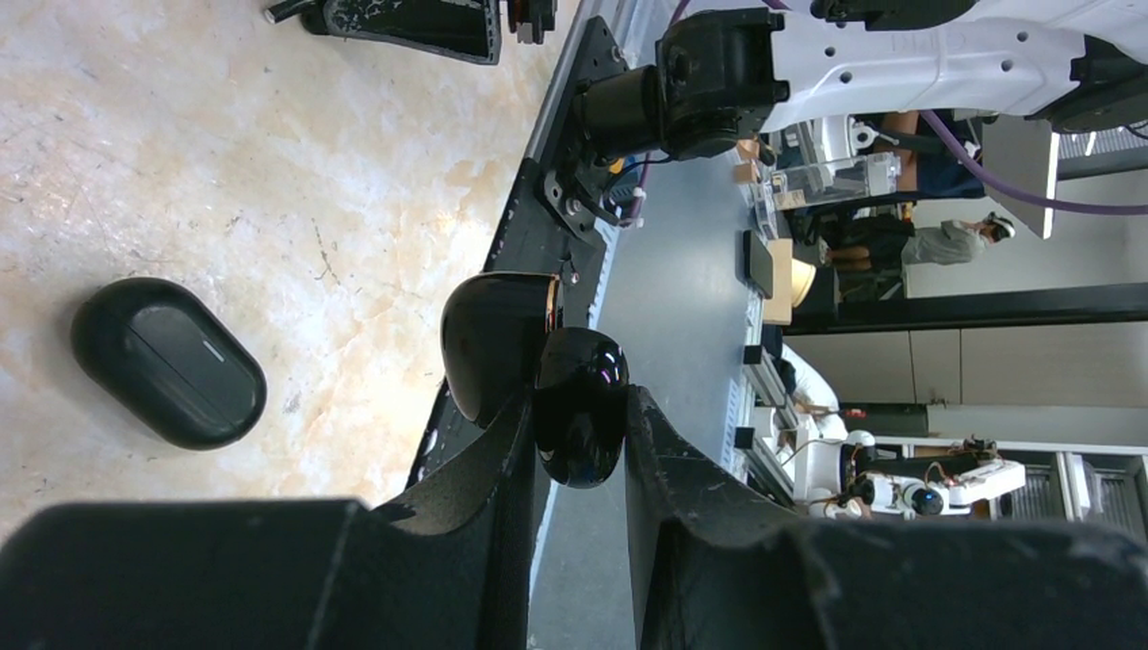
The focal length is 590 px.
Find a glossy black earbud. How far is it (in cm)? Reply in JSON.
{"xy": [584, 371], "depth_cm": 13.0}
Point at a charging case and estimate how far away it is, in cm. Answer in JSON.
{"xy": [157, 351], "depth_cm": 18.7}
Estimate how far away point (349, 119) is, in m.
0.284
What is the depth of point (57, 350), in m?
0.184
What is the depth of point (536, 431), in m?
0.137
